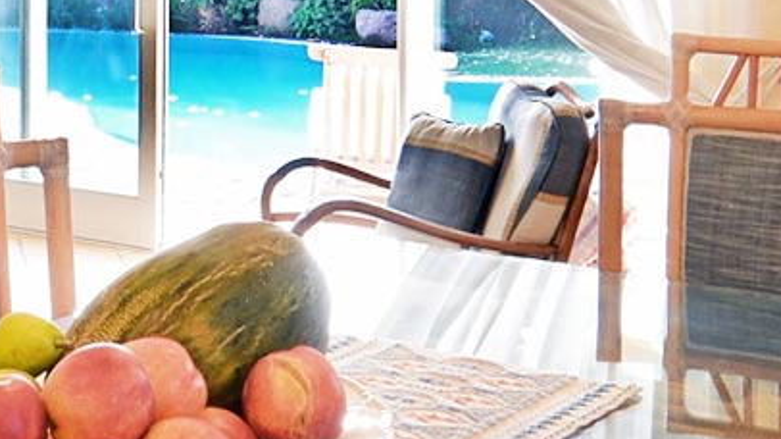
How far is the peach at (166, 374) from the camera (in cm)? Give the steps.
Edges: (154, 336), (185, 417)
Physical size ≈ 6.4 cm
Apparent size = √((185 - 154)² + (417 - 336)²) = 87 px
Focal length ≈ 1710 px
Depth = focal length · physical size / apparent size = 1710 · 6.4 / 87 = 125.8 cm
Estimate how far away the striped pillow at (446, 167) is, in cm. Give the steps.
Edges: (462, 123), (433, 225)
Physical size ≈ 24.5 cm
Apparent size = √((462 - 433)² + (225 - 123)²) = 106 px
Depth = focal length · physical size / apparent size = 1710 · 24.5 / 106 = 395.2 cm
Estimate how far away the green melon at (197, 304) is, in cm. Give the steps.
Edges: (69, 348), (262, 221)
Physical size ≈ 18.8 cm
Apparent size = √((262 - 69)² + (348 - 221)²) = 231 px
Depth = focal length · physical size / apparent size = 1710 · 18.8 / 231 = 139.2 cm
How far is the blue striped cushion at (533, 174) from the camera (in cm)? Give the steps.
Edges: (532, 82), (524, 246)
Physical size ≈ 36.0 cm
Apparent size = √((532 - 524)² + (246 - 82)²) = 164 px
Depth = focal length · physical size / apparent size = 1710 · 36.0 / 164 = 375.4 cm
